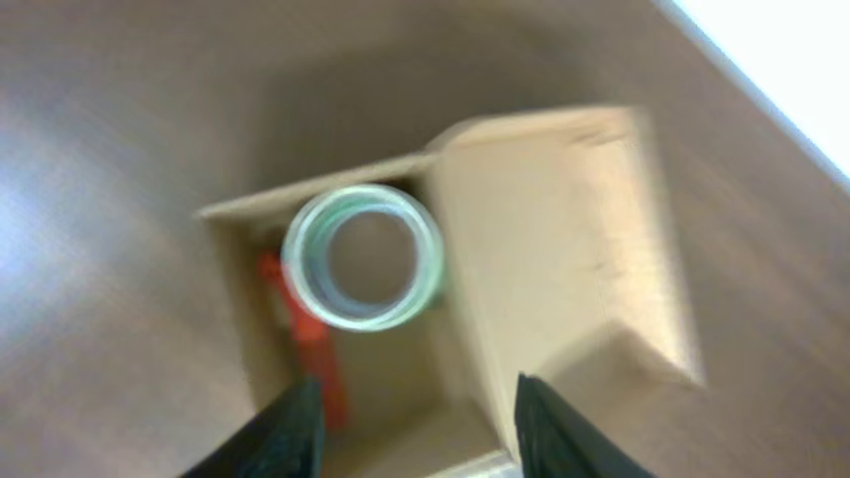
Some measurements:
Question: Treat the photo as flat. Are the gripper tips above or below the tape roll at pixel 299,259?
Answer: below

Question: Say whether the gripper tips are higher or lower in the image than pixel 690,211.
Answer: lower

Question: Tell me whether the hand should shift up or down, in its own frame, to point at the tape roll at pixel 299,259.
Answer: down

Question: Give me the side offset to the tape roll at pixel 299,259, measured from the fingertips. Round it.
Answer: 8 cm to the left

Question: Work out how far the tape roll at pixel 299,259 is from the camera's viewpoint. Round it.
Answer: 27 cm

